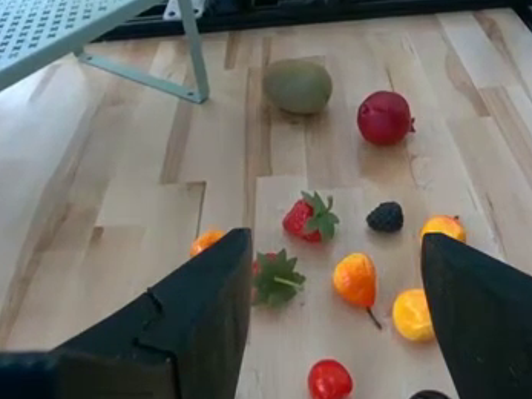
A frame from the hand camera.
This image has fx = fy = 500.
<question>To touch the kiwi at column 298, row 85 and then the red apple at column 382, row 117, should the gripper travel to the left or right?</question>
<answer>Right</answer>
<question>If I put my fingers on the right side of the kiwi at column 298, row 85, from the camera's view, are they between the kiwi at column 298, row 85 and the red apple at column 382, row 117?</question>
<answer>Yes</answer>
